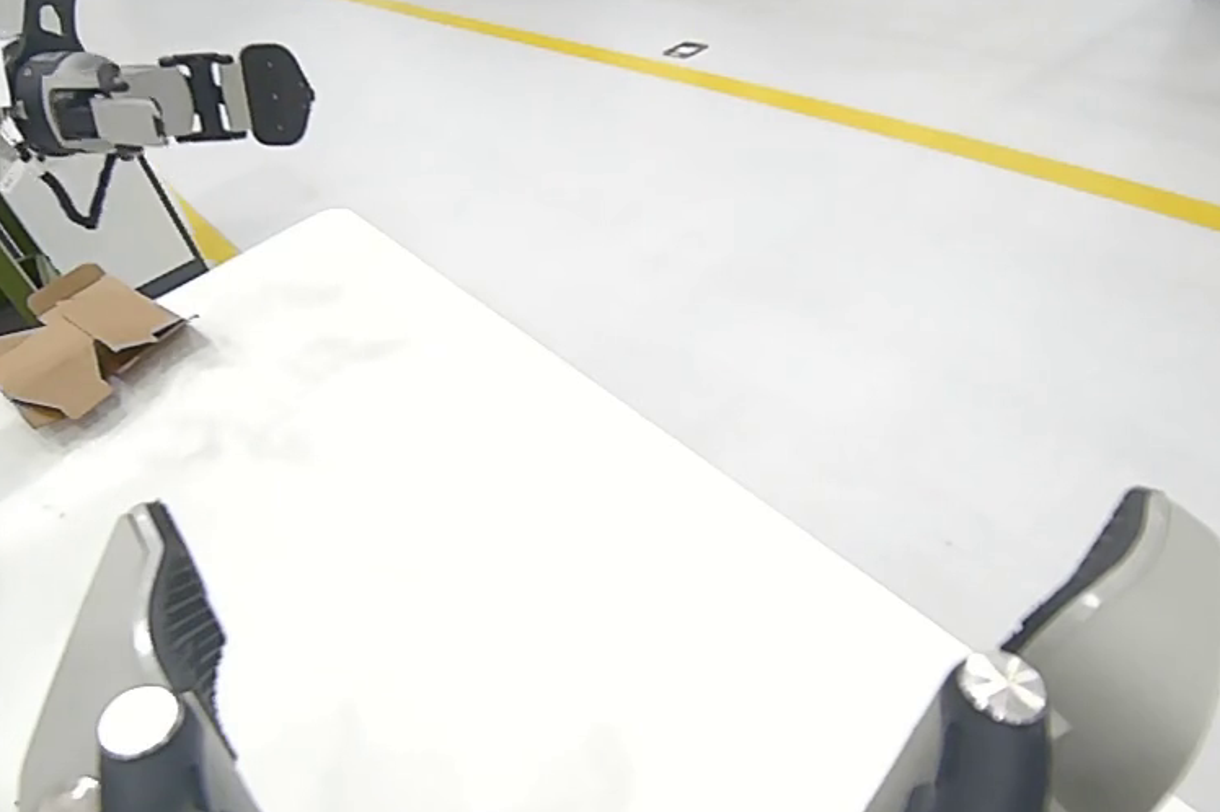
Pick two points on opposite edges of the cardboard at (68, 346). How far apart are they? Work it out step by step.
True size ≈ 13.8 cm
Endpoints: (10, 400), (132, 287)
Apparent size = √((132 - 10)² + (400 - 287)²) = 166 px
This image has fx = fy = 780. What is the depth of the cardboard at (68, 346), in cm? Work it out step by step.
Depth = focal length · true size / apparent size = 780 · 13.8 / 166 = 64.8 cm
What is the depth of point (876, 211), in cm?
166.1
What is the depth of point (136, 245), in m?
1.580
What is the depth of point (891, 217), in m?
1.637
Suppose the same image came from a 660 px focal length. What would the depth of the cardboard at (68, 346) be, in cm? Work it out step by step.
Depth = focal length · true size / apparent size = 660 · 13.8 / 166 = 54.9 cm
